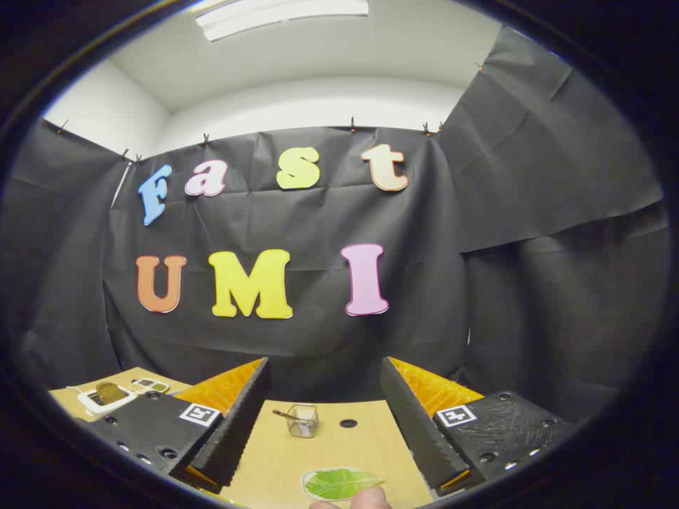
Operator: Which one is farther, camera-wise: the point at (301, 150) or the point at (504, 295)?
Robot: The point at (301, 150)
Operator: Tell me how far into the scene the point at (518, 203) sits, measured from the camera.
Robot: Approx. 51.4 cm
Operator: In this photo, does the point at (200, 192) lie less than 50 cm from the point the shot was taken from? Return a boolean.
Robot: False
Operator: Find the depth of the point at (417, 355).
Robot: Approx. 80.6 cm
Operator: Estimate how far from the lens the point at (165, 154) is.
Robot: Approx. 95.5 cm
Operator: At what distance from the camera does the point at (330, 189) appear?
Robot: Approx. 95.0 cm
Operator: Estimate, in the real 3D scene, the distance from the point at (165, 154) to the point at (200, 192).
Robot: Approx. 53.5 cm
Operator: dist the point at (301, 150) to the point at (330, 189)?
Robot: Approx. 28.6 cm
